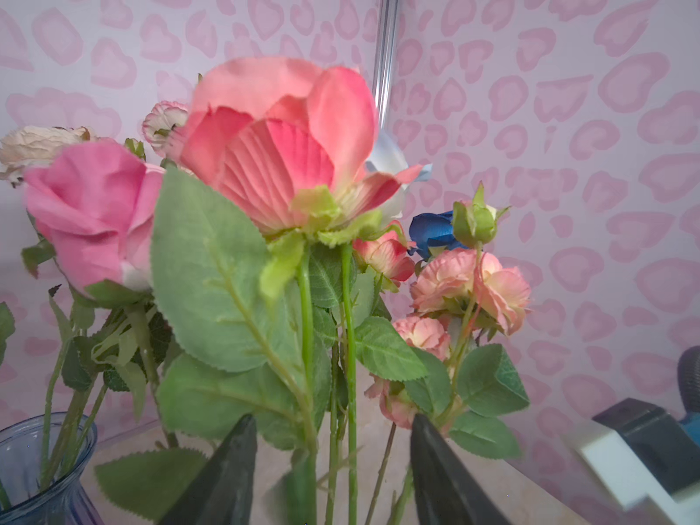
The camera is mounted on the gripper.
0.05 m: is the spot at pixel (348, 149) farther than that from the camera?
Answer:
Yes
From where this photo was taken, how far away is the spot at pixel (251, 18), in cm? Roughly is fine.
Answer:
52
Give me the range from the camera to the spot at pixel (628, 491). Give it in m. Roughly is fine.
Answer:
0.15
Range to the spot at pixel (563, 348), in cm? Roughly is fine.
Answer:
55
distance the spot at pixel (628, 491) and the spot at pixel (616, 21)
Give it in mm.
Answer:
592
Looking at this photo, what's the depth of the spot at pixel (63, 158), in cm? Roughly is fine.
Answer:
10
